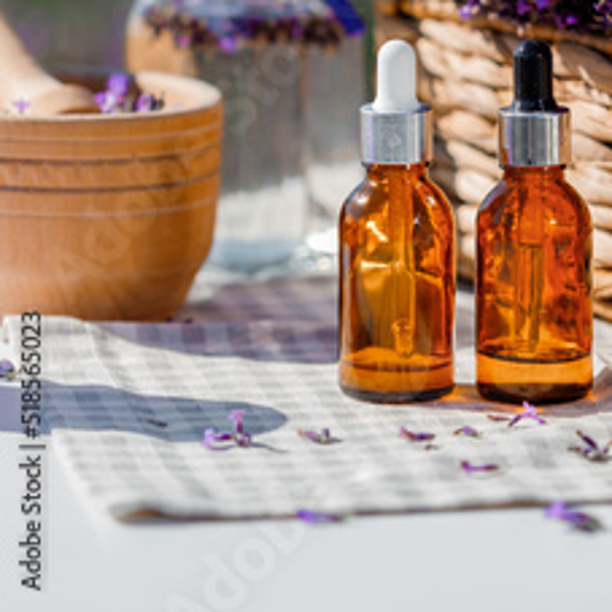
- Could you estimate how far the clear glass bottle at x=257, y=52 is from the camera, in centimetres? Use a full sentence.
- The estimated depth of the clear glass bottle at x=257, y=52 from the camera is 105.0 cm.
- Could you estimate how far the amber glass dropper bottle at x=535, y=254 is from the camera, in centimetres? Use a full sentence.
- The estimated depth of the amber glass dropper bottle at x=535, y=254 from the camera is 87.4 cm.
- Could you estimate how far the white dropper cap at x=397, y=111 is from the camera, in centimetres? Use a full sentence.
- The estimated depth of the white dropper cap at x=397, y=111 from the camera is 86.4 cm.
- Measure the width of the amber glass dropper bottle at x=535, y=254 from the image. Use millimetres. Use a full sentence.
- The estimated width of the amber glass dropper bottle at x=535, y=254 is 33 mm.
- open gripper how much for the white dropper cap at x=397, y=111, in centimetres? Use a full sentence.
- The width of the white dropper cap at x=397, y=111 is 1.9 cm.
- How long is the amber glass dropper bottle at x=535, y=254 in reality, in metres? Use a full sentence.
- The real-world length of the amber glass dropper bottle at x=535, y=254 comes to approximately 0.104 m.
